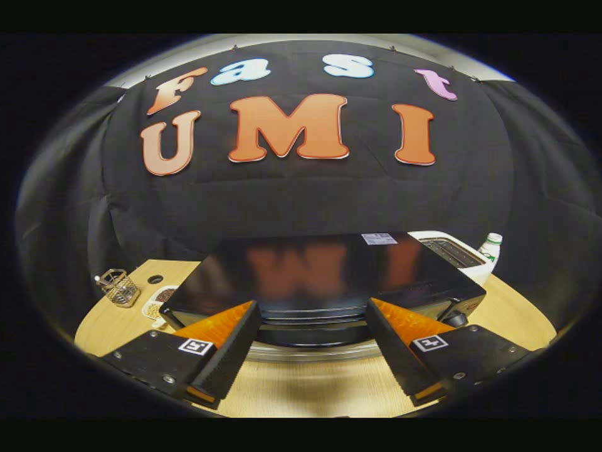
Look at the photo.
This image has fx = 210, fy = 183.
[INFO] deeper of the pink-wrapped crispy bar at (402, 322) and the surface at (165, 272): Not in frame.
[INFO] point-to-point distance the toaster oven at (320, 276)–the surface at (303, 173): 506 mm.
